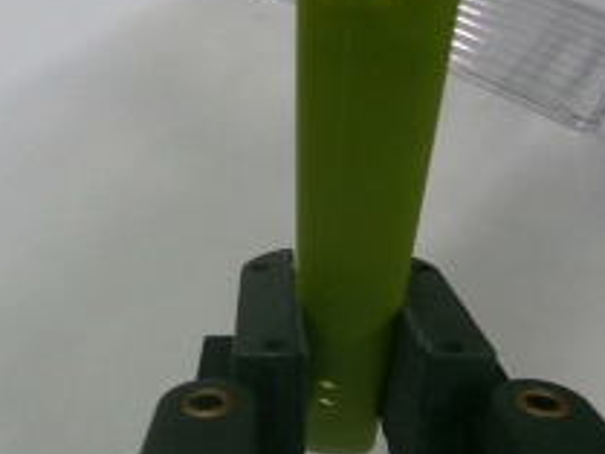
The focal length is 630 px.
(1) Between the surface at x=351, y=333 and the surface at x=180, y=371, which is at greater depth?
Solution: the surface at x=180, y=371
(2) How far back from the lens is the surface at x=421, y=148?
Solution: ~75 millimeters
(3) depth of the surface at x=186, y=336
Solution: ~186 millimeters
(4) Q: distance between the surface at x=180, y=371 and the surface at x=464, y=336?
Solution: ~116 millimeters
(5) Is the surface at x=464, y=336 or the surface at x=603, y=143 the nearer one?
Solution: the surface at x=464, y=336
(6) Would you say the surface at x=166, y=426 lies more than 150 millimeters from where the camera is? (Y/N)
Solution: N
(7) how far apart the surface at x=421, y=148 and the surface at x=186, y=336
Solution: ~129 millimeters
